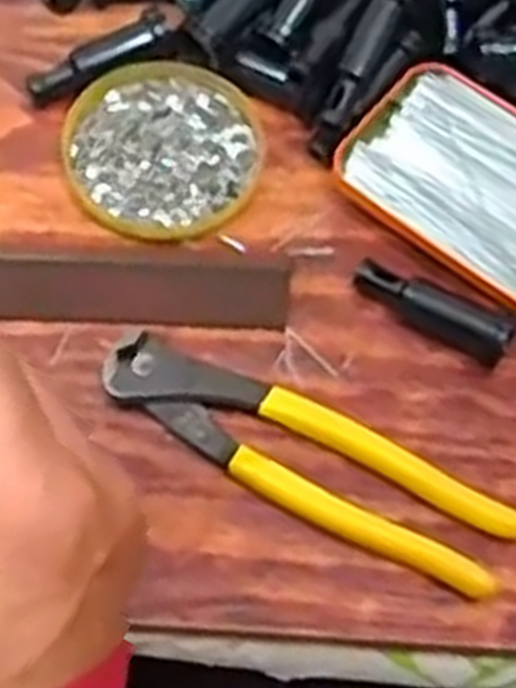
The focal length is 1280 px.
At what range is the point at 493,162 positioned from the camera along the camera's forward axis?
54.0 centimetres

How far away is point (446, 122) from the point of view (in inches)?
21.56

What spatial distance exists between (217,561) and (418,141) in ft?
0.663

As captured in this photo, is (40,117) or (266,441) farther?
(40,117)

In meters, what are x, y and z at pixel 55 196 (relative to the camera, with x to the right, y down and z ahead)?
(-0.086, -0.062, 0.540)

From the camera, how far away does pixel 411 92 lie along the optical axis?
55.1cm

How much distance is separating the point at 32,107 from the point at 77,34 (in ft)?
0.143

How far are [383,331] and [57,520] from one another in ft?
0.866

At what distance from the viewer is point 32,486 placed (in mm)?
279

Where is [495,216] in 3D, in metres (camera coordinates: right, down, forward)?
(0.099, -0.053, 0.535)

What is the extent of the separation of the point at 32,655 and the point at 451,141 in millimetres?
337

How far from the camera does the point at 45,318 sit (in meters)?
0.511

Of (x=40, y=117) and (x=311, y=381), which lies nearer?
(x=311, y=381)

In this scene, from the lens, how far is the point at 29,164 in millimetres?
549

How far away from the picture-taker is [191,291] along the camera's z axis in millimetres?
522

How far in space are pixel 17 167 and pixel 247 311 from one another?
0.121 m

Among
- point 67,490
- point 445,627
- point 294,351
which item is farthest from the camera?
point 294,351

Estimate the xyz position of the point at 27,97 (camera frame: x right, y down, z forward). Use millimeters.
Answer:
(-102, -108, 562)

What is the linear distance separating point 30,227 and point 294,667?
0.210m

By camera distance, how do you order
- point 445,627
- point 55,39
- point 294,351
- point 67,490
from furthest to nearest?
point 55,39
point 294,351
point 445,627
point 67,490

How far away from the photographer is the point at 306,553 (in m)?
0.473

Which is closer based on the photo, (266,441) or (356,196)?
(266,441)

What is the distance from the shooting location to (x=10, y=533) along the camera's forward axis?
27.7 cm
